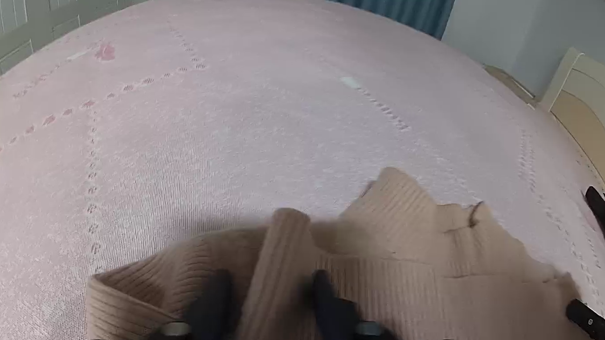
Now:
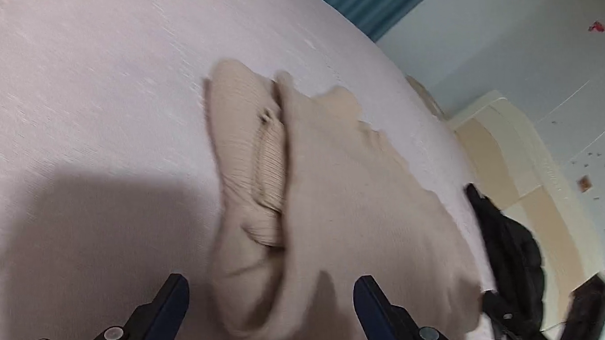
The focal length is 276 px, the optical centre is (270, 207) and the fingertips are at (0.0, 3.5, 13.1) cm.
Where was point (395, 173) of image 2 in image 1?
[501, 281]
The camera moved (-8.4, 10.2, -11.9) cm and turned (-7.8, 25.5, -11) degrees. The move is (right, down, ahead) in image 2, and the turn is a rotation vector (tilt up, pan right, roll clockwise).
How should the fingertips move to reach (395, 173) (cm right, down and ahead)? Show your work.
Same point in image 1: (501, 281)
Lens distortion: too large to triangulate
Depth by eye ≈ 32.9 cm
Right of the camera ≈ 16.2 cm
Down from the camera ≈ -4.5 cm
Offset = (right, down, depth) - fingertips = (16.2, -4.5, 32.9) - (0.0, 3.5, 13.1) = (16.2, -8.0, 19.8) cm
Is that point where the fingertips would close? no
